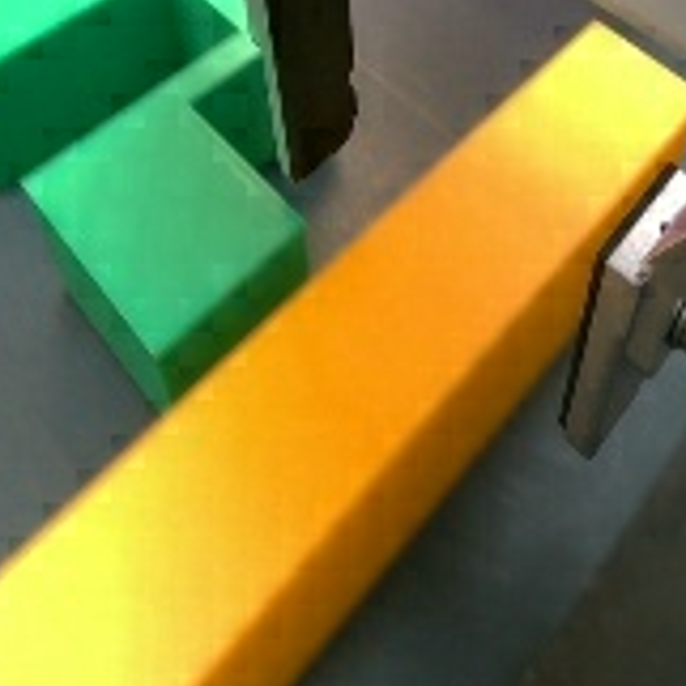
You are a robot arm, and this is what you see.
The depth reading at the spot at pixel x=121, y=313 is sixteen centimetres.
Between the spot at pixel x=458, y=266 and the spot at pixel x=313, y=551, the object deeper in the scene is the spot at pixel x=458, y=266.
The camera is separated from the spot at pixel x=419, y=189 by sixteen centimetres.
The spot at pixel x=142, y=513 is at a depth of thirteen centimetres.
